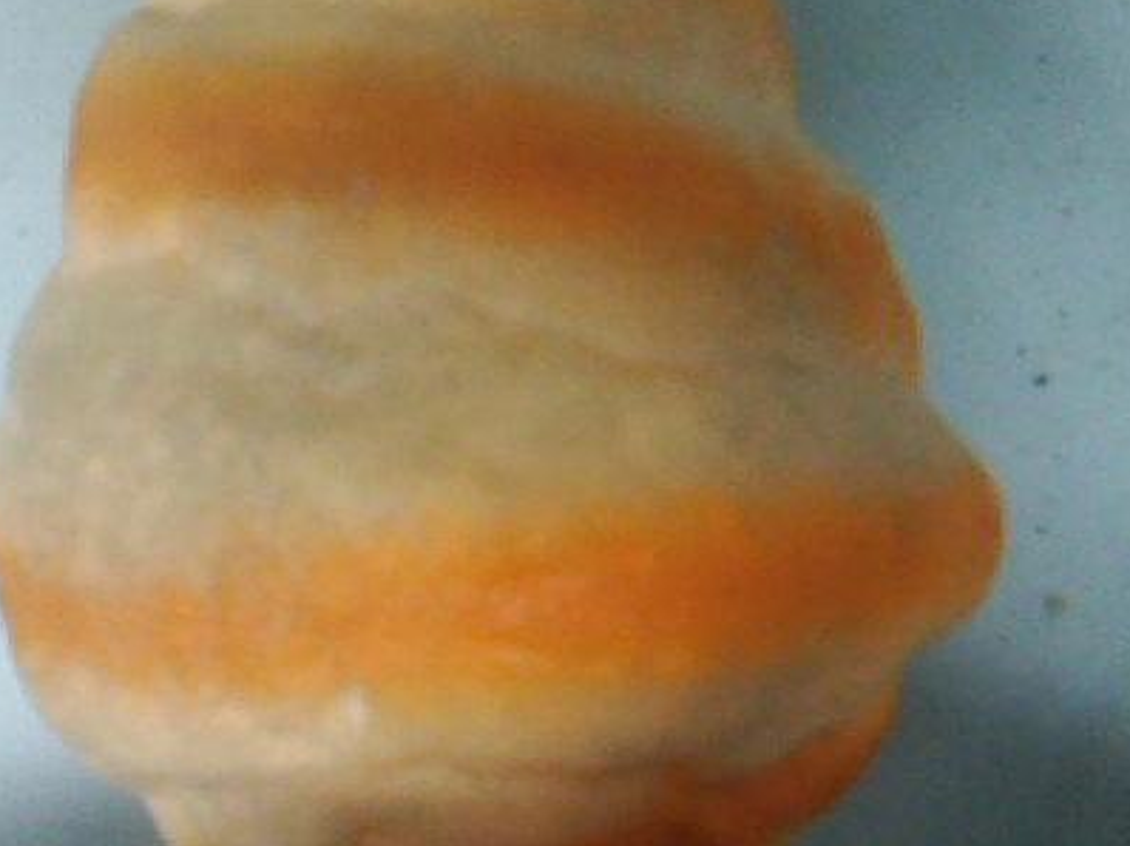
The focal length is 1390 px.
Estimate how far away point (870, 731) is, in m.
0.118
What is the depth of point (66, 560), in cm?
9.3
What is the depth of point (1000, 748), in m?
0.156
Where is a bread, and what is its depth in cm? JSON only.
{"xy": [481, 509], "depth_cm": 8.7}
